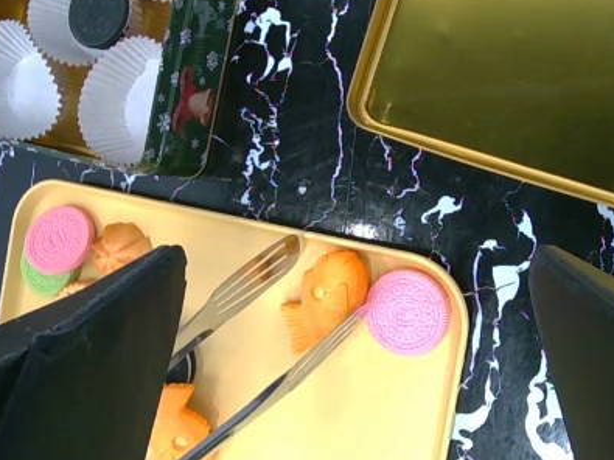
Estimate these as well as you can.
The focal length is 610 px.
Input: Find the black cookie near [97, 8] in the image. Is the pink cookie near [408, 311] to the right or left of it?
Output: Right.
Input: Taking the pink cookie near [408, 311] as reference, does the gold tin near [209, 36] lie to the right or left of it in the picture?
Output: Left.
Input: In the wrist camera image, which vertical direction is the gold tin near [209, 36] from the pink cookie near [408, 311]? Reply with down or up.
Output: Up.
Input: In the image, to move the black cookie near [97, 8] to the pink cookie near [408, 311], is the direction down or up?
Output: Down.
